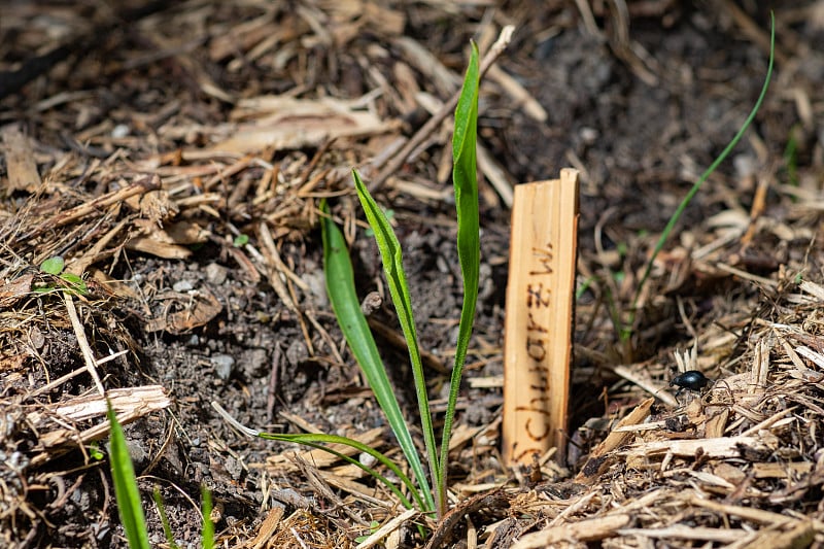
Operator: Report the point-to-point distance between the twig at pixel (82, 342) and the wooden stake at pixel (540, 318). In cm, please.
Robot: 15.5
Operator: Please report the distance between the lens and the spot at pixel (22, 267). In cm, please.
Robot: 35.1
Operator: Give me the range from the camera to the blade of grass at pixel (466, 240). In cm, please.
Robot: 31.6
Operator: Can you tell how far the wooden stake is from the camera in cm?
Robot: 37.5
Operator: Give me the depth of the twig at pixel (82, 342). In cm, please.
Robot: 33.6
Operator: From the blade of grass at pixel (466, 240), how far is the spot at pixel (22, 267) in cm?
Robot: 14.9
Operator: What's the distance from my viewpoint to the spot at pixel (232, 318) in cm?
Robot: 38.3
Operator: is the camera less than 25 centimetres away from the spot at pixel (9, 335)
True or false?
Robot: False
